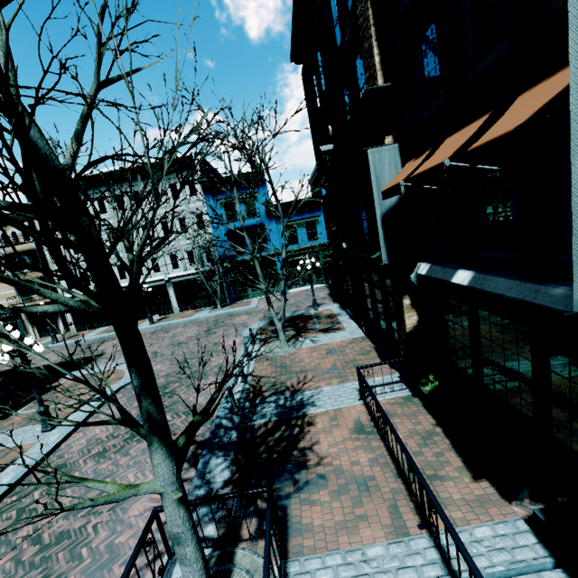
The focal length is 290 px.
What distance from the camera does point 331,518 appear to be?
5.22 metres

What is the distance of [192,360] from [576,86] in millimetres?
15286

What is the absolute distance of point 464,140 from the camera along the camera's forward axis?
13.8 feet

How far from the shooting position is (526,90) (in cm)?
352

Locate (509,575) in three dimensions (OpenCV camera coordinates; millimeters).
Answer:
(3086, 4008, 4039)

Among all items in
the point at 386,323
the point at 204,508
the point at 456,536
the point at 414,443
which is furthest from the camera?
the point at 386,323

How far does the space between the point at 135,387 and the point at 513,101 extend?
6.28 m

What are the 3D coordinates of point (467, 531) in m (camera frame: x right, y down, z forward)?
(2.82, 3.84, 4.57)

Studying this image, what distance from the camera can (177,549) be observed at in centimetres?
376

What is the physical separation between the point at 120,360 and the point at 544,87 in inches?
782

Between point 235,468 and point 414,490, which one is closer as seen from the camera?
point 414,490

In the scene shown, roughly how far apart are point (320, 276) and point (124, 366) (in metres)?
17.4

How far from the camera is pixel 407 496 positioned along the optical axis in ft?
17.6

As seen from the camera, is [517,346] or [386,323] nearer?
[517,346]

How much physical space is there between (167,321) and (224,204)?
11.3 m

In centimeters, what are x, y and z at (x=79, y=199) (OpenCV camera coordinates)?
(-221, -95, 306)

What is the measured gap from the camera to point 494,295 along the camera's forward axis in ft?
15.7

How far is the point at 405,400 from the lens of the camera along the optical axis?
8.11 metres

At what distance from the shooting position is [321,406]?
8.53 m

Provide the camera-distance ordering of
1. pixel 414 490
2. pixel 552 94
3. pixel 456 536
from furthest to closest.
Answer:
pixel 414 490, pixel 456 536, pixel 552 94

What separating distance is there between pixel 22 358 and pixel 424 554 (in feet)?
40.9

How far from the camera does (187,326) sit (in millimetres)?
22156

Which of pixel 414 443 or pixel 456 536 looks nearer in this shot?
pixel 456 536
